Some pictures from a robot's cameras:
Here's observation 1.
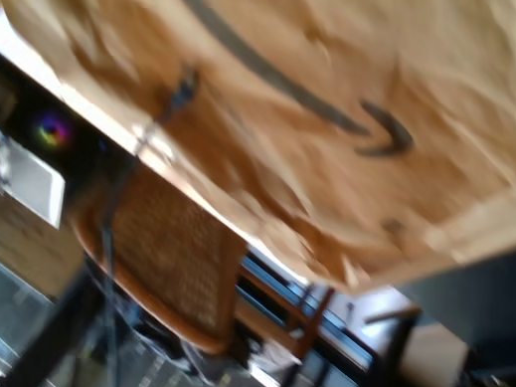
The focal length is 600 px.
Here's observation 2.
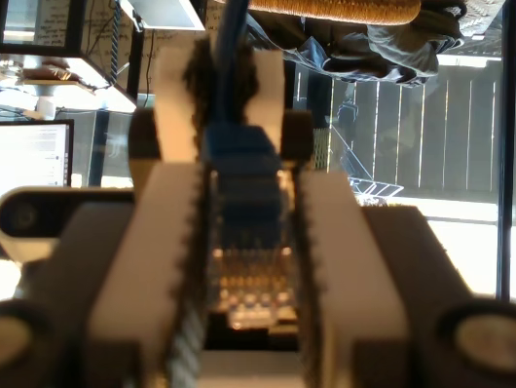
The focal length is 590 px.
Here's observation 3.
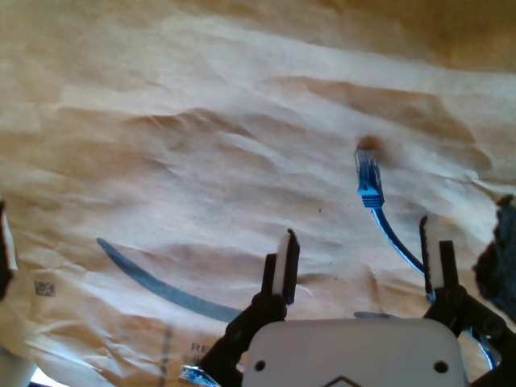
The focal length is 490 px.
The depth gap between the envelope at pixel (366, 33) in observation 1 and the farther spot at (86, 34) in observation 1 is 6.2 inches.
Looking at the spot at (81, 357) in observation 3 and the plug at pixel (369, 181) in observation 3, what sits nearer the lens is the plug at pixel (369, 181) in observation 3.
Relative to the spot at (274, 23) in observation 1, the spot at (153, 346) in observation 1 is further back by 69.4 inches.
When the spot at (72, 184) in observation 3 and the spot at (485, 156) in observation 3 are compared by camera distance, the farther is the spot at (72, 184) in observation 3.
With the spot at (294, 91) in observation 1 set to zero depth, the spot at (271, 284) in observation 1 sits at 86.7 inches.
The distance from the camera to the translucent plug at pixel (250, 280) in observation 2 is 3.6 inches.
